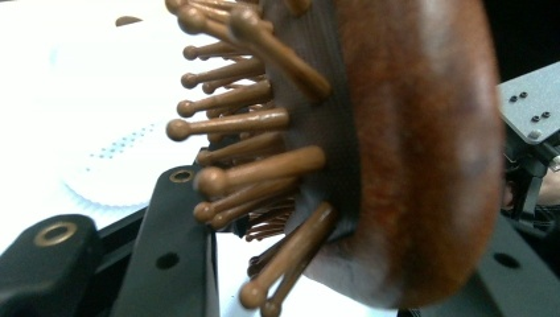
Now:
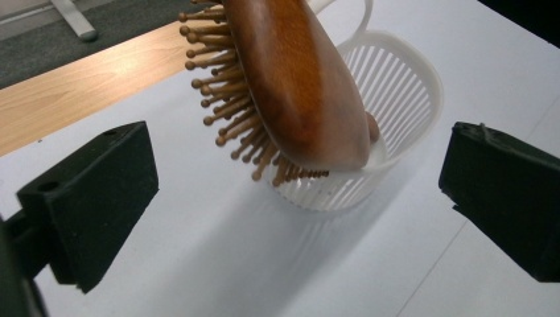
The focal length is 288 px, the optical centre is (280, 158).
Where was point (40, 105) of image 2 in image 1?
out of view
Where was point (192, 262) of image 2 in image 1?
out of view
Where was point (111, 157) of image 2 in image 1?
on the gripper
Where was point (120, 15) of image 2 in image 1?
out of view
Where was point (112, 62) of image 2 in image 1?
out of view
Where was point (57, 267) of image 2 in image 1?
on the gripper
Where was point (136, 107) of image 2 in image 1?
out of view
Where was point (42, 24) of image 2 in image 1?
out of view
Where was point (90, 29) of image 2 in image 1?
out of view
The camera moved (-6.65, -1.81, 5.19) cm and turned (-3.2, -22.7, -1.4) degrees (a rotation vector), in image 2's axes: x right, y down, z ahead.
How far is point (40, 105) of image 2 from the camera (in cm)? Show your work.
In image 1: out of view, so can't triangulate
Depth by eye ≈ 28.6 cm
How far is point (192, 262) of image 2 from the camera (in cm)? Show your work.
In image 1: out of view, so can't triangulate
Depth by eye ≈ 21.4 cm
